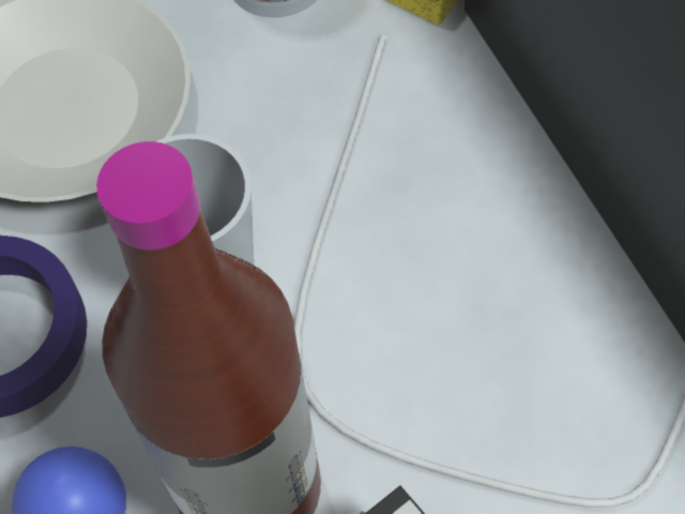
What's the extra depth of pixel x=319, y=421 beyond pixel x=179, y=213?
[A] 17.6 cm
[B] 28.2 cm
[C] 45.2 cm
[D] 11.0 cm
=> B
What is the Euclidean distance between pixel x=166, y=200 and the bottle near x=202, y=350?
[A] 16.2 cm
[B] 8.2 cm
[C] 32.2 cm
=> B
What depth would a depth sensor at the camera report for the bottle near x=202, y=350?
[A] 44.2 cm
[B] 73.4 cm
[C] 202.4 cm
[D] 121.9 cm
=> A
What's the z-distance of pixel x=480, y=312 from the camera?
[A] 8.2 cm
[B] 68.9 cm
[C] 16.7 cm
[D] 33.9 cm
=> B
